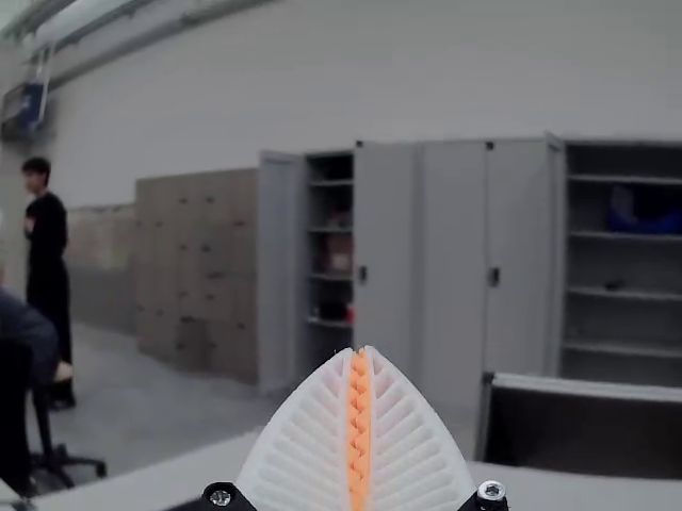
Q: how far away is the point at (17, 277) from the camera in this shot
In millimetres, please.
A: 5045 millimetres.
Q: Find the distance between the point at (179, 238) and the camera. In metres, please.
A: 5.130 metres.
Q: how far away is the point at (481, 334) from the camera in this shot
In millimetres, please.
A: 3740 millimetres.
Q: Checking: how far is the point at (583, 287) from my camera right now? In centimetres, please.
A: 355.6 centimetres.
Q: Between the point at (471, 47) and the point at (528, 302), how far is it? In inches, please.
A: 70.6 inches.
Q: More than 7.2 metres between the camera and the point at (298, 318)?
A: No.
